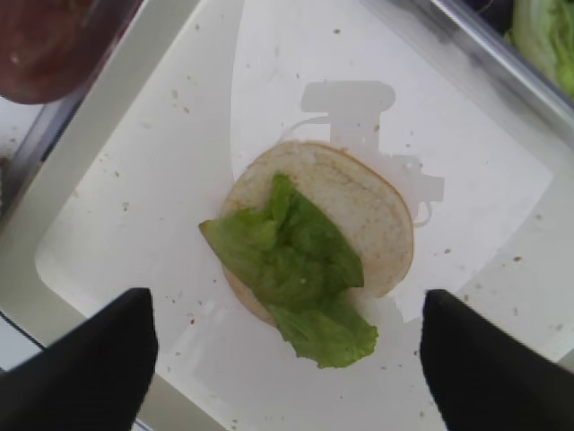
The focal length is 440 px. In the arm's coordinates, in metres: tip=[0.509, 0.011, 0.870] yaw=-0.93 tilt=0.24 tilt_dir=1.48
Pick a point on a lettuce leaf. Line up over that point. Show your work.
Lettuce leaf: pixel (285, 250)
Spot straight below the gripper: (317, 243)
Gap right in the image: about -0.012 m
Gap up in the image: about -0.003 m
Image right, in the arm's axes = (cos(yaw), sin(yaw)) = (cos(-0.93), sin(-0.93)) = (0.598, -0.802)
Image up, in the arm's axes = (-sin(yaw), cos(yaw)) = (0.802, 0.598)
Move = gap right * image right + gap up * image up = -0.012 * (0.598, -0.802) + (-0.003) * (0.802, 0.598) = (-0.010, 0.008) m
Target = tip + move = (0.509, 0.011) + (-0.010, 0.008) = (0.499, 0.019) m
Distance to move = sqrt((-0.010)^2 + 0.008^2) = 0.013 m
Lined up before moving (within 0.02 m)? 0.013 < 0.02, so yes
